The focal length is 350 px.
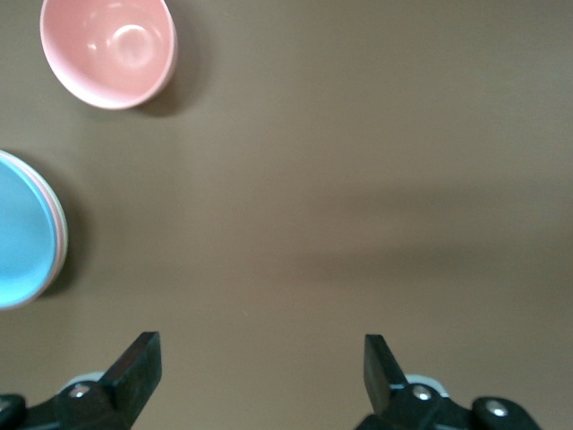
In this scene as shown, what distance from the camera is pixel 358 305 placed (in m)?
0.443

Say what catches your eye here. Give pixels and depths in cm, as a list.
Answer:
- blue plate [17, 235]: 44.0 cm

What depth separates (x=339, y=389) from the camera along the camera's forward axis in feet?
1.551

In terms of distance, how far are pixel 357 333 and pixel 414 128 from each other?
0.265m

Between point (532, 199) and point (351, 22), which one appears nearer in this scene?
point (351, 22)

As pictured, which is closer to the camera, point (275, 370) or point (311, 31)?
point (311, 31)

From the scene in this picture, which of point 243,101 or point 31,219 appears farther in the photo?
point 31,219

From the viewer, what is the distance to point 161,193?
0.428 metres

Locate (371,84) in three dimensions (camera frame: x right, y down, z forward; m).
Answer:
(0.092, -0.147, 0.385)

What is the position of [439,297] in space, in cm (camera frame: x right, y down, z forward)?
(18.9, 10.2, 43.3)

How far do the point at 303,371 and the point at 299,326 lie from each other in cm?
6.8

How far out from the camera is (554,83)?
1.223 ft

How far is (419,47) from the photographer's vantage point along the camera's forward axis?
37.3 cm

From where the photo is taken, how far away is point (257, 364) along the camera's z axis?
1.548 ft

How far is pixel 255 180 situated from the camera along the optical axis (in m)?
0.416

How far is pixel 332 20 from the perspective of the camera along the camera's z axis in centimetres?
37.3

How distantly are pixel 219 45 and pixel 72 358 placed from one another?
468 millimetres

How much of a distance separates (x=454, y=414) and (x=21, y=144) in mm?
519
